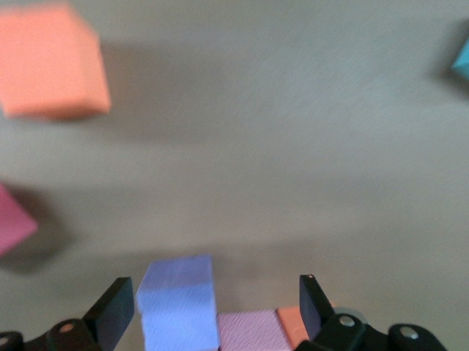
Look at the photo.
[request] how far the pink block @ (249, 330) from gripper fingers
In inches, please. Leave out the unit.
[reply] 5.4
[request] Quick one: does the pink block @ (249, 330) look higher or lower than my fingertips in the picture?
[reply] lower
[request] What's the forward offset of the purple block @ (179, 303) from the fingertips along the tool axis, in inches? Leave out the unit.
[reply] 2.0
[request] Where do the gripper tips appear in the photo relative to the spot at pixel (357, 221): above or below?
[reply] below
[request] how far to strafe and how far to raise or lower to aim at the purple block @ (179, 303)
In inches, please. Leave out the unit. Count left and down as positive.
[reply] [1.3, 1.8]
